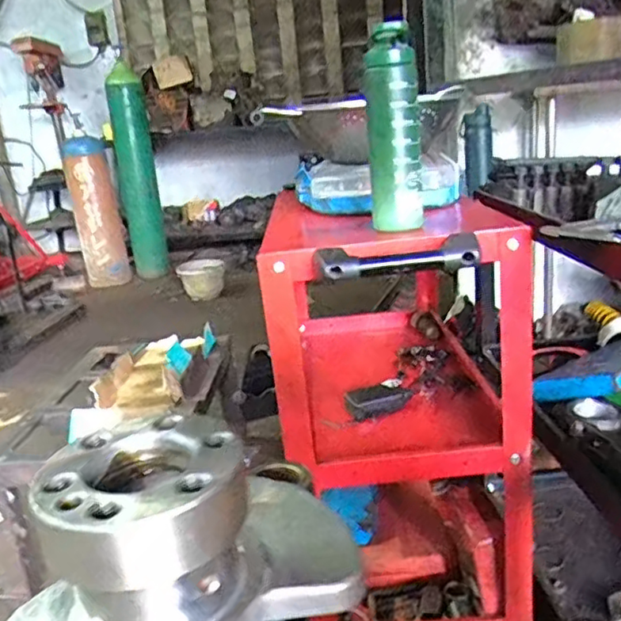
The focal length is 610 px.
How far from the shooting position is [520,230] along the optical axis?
730 mm

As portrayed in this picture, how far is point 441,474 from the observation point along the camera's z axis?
2.804 feet

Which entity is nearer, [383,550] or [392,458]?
[392,458]

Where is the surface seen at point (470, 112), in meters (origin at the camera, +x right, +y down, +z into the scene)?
(0.393, -0.489, 1.513)

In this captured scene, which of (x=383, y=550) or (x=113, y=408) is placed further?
(x=113, y=408)

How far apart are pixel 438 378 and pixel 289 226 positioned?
1.312 feet

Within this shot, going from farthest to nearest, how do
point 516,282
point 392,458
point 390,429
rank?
point 390,429, point 392,458, point 516,282

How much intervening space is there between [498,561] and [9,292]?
218.4 centimetres

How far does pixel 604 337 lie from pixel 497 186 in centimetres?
39.4

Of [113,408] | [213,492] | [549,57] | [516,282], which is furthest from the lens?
[549,57]

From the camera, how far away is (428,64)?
2.400 m

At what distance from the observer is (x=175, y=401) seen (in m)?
1.271

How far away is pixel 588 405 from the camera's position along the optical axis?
0.894 m

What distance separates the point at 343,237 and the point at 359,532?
518 millimetres

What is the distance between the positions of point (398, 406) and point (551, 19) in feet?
3.335

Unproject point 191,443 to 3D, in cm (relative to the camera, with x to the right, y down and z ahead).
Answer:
(-4.9, 5.5, 25.3)

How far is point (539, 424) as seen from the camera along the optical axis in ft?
2.931

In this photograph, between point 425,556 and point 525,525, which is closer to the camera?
point 525,525

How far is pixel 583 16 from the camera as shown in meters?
1.290

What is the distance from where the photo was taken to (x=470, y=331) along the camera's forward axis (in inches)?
70.70

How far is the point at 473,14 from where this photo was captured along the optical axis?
1634mm

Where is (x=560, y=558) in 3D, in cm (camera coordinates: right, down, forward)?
(45.1, 44.8, 110.8)

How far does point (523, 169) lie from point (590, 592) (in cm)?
70.6
